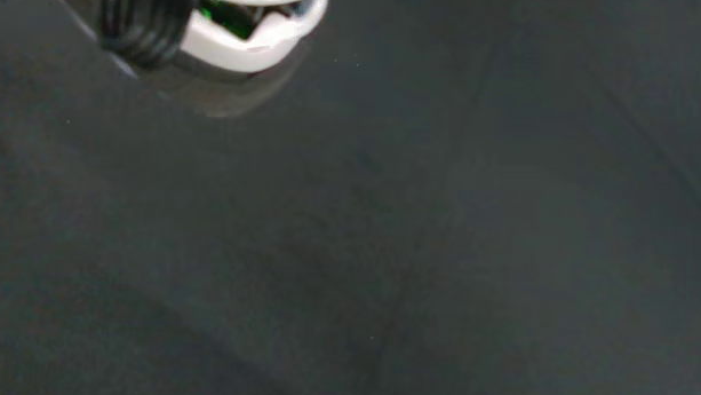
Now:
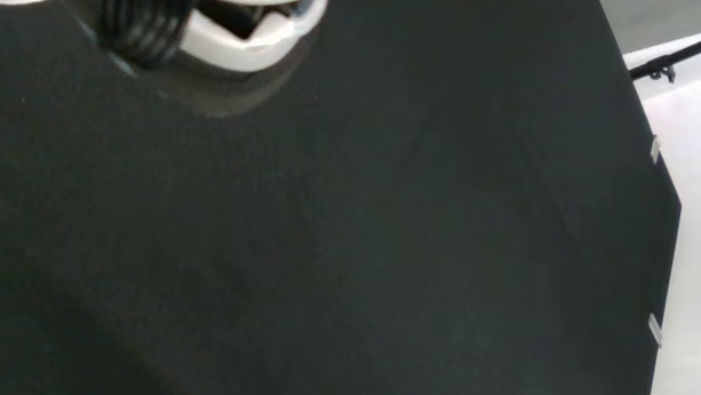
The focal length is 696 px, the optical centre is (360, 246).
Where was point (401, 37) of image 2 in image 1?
out of view
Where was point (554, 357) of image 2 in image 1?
[671, 289]
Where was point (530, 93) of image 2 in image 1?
[589, 18]
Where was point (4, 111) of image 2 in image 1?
[52, 132]
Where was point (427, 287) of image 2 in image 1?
[514, 237]
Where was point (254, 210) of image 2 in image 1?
[315, 187]
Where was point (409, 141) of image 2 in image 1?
[466, 91]
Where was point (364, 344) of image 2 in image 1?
[456, 303]
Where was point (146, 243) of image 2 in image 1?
[214, 236]
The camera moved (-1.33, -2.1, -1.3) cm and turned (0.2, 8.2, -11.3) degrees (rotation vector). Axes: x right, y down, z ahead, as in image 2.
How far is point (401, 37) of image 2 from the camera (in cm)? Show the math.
Match in image 1: out of view, so can't triangulate
Estimated depth ≈ 53.8 cm
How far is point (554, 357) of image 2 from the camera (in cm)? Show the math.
Match in image 1: (671, 289)
Lens distortion: small
Corrected for the turn = (671, 289) rotated by (-0.2, -8.2, 11.3) degrees = (545, 337)
Shift in y = 337 − 357 = -20 px
Pixels from centre = 337 − 246 = 91 px
Depth = (focal length × move down − pixels from centre × move ahead) / shift = (696 × (-2.1) − 91 × (-1.3)) / (-20) = (-1461.6 − (-118.3)) / (-20) = -1343.3 / (-20) = 67.2 cm
